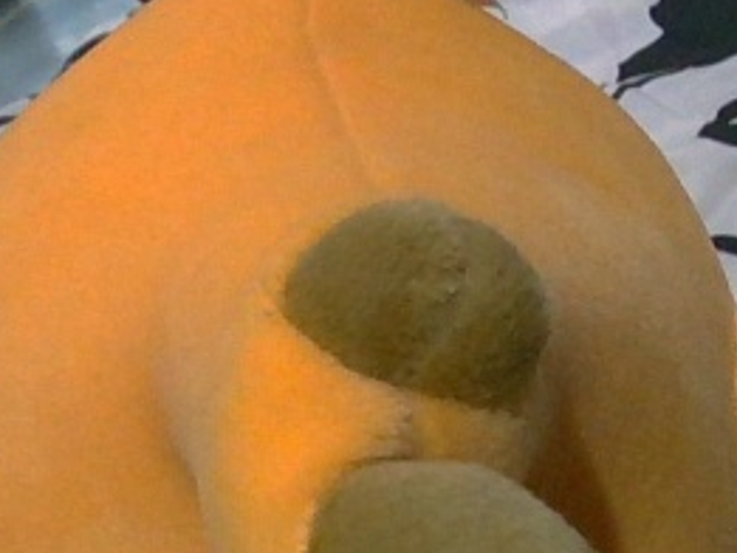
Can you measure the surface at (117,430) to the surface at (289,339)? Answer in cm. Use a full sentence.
A string stretched from the surface at (117,430) to the surface at (289,339) would measure 4.1 cm.
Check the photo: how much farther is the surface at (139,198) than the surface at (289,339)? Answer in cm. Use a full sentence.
From the viewpoint, the surface at (139,198) is farther than the surface at (289,339) by approximately 4.7 cm.
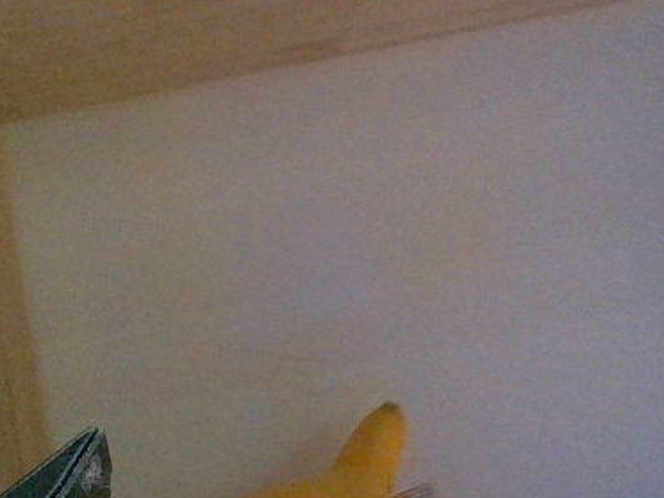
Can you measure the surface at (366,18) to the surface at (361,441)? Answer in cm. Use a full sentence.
A string stretched from the surface at (366,18) to the surface at (361,441) would measure 24.1 cm.
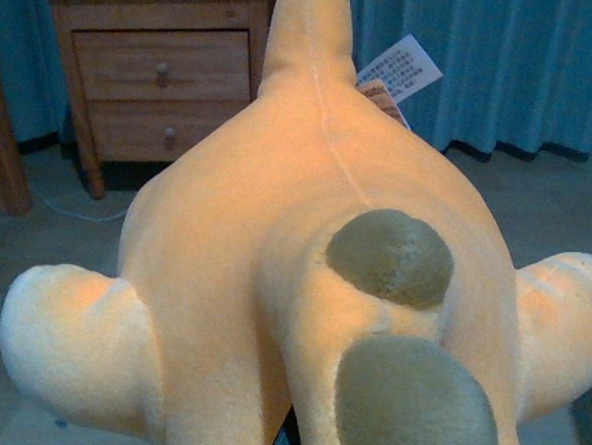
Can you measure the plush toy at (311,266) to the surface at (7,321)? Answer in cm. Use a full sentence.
A string stretched from the plush toy at (311,266) to the surface at (7,321) would measure 10.1 cm.
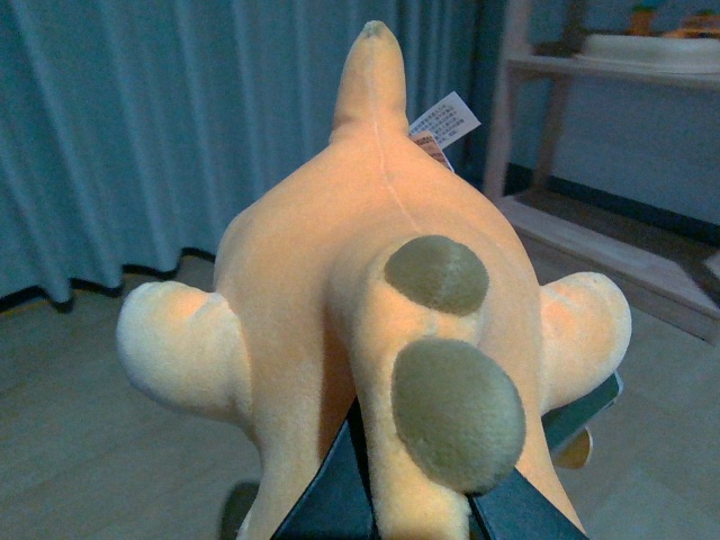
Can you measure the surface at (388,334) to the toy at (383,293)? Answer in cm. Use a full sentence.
A string stretched from the surface at (388,334) to the toy at (383,293) would measure 0.8 cm.
